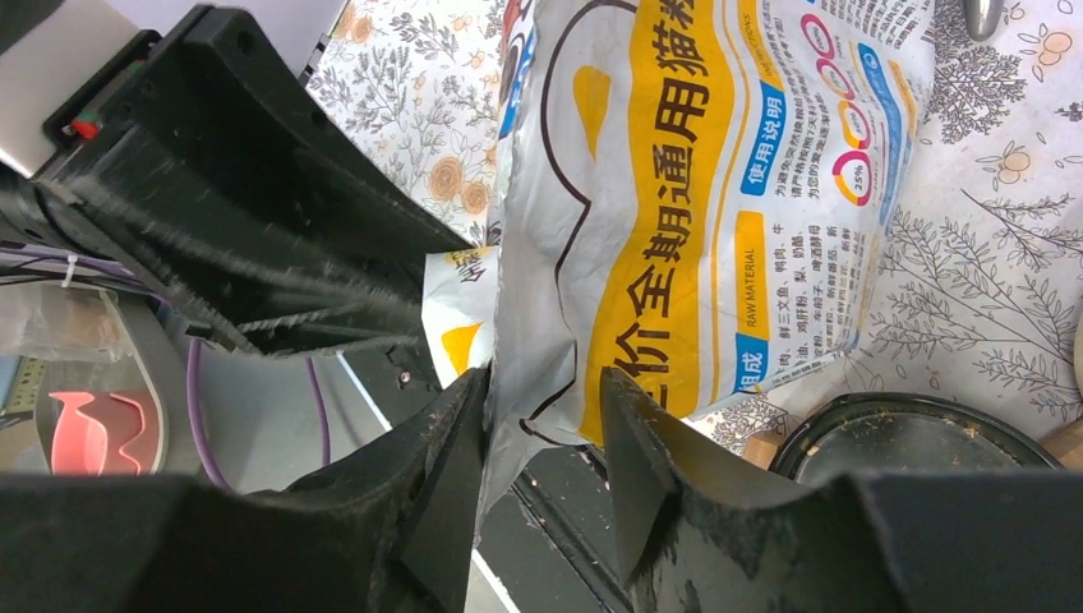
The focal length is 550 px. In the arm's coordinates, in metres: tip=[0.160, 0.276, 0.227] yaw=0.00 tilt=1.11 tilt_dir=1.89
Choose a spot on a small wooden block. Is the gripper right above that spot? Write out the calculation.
Small wooden block: at (765, 441)
Spot straight below the gripper: (543, 380)
Gap right in the picture ~ 0.018 m
Gap up in the picture ~ -0.029 m
Picture right, in the arm's axes = (cos(yaw), sin(yaw)) = (cos(0.00), sin(0.00)) = (1.000, 0.000)
Picture up, in the arm's axes = (-sin(yaw), cos(yaw)) = (0.000, 1.000)
Move = gap right * picture right + gap up * picture up = 0.018 * (1.000, 0.000) + (-0.029) * (0.000, 1.000) = (0.018, -0.029) m
Goal = tip + move = (0.160, 0.276) + (0.018, -0.029) = (0.178, 0.247) m
Distance to move = sqrt(0.018**2 + (-0.029)**2) = 0.034 m
Lined up (within 0.02 m)? 0.034 >= 0.02, so no
